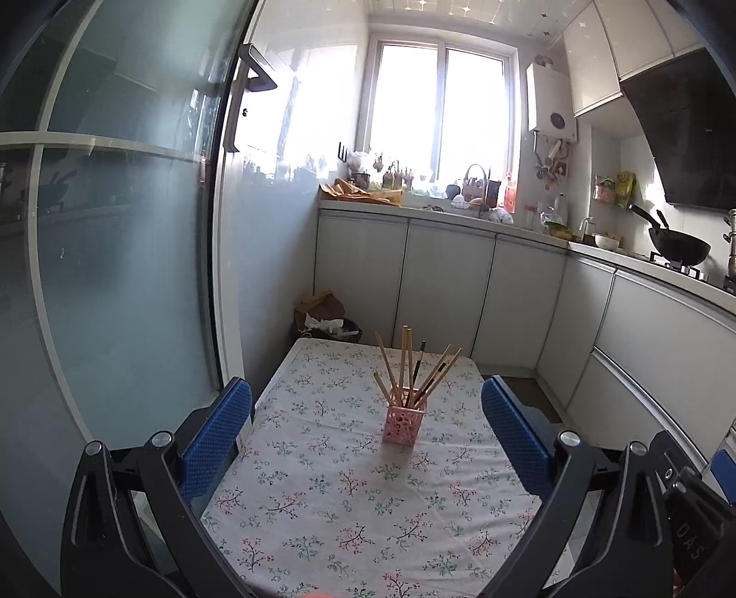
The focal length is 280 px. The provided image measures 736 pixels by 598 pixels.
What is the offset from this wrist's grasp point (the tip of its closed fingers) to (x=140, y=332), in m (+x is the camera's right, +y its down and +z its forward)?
(-0.253, 0.000, 0.109)

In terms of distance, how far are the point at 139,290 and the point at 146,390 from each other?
0.119m

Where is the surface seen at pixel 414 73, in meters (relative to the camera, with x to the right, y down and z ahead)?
(0.327, -1.612, 1.514)

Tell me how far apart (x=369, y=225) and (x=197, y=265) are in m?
0.938

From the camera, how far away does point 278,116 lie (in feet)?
2.106

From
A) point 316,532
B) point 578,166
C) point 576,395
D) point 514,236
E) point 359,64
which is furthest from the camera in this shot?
point 359,64

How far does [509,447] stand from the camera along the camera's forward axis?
3.29 inches

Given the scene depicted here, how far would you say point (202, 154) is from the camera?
0.932 feet

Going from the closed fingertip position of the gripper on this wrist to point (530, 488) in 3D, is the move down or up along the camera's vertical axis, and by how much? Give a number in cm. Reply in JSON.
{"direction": "down", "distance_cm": 2.6}

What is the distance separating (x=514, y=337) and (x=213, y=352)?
1318 millimetres

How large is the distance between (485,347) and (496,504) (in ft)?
3.318

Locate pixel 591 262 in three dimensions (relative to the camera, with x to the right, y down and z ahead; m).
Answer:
(0.938, -0.164, 0.913)

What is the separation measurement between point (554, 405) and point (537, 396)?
0.121 m

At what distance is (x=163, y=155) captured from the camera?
22.0cm

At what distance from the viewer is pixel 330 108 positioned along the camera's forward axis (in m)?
1.069

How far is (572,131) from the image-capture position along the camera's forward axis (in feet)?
3.987

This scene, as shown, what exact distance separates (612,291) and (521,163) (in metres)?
1.118

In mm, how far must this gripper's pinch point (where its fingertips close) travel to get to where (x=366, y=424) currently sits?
500

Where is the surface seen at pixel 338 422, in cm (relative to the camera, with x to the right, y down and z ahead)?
(-6.4, 26.1, 57.3)

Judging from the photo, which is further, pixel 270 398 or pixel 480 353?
pixel 480 353

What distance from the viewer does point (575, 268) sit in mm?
1038

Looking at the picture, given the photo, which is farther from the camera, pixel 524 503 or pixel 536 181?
pixel 536 181

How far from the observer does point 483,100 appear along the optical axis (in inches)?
59.21

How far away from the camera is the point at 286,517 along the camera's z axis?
0.326m

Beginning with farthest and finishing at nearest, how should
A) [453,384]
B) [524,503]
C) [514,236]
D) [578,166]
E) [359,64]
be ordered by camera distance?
[359,64] → [578,166] → [514,236] → [453,384] → [524,503]

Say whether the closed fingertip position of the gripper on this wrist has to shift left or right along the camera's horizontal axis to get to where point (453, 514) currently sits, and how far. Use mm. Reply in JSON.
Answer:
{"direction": "right", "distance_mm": 141}

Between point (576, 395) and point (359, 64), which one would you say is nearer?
point (576, 395)
